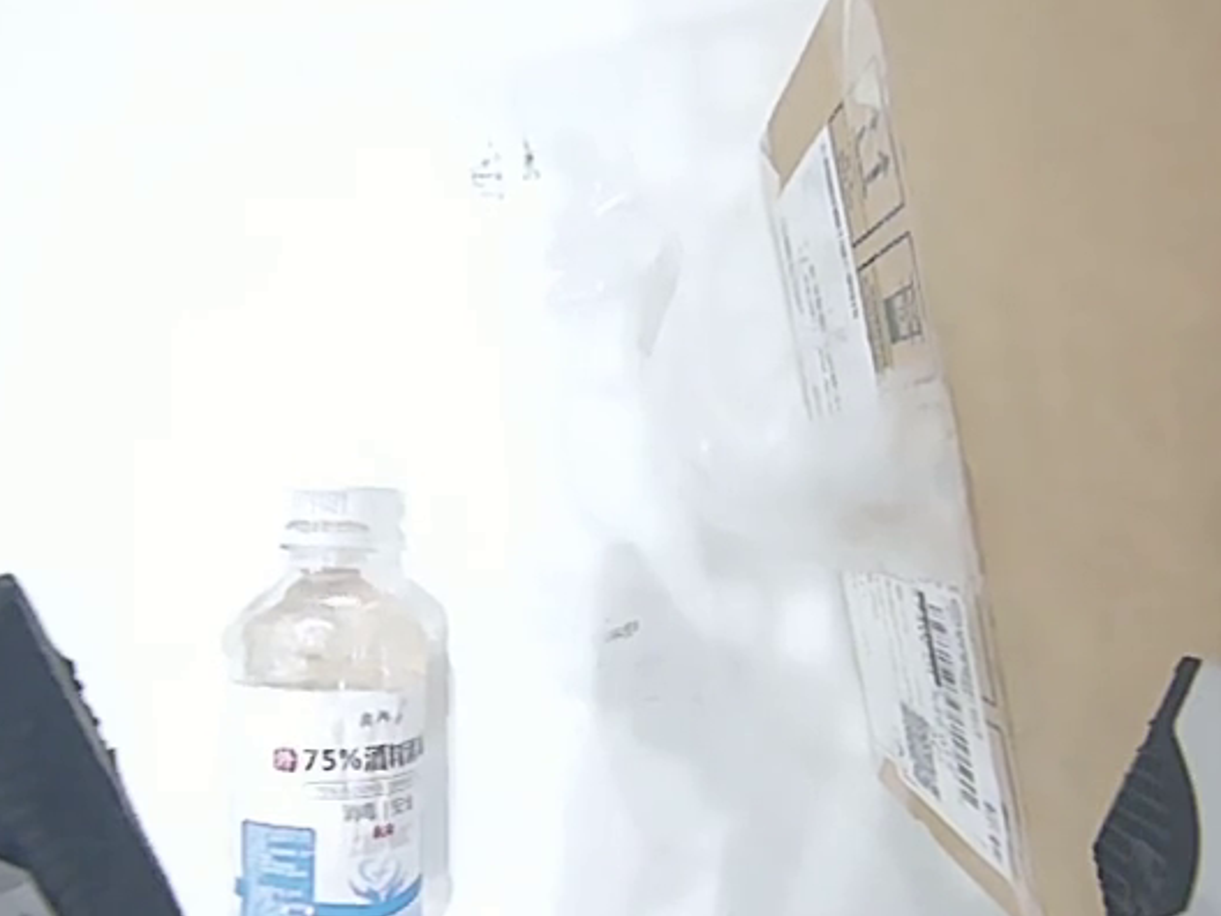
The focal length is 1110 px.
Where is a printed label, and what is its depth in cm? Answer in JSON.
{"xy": [329, 771], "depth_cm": 34.8}
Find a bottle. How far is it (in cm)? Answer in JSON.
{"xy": [329, 653], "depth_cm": 35.0}
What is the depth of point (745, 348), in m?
0.40
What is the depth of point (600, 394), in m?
0.40
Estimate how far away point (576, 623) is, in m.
0.41
